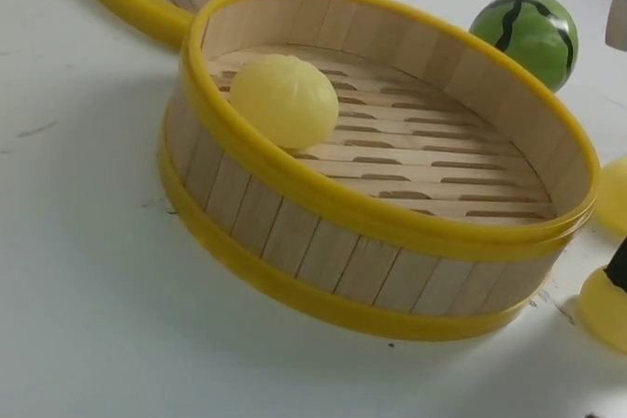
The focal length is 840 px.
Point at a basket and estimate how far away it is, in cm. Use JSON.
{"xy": [397, 228], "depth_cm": 34.6}
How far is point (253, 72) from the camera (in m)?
0.403
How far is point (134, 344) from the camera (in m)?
0.339
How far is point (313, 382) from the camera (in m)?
0.355
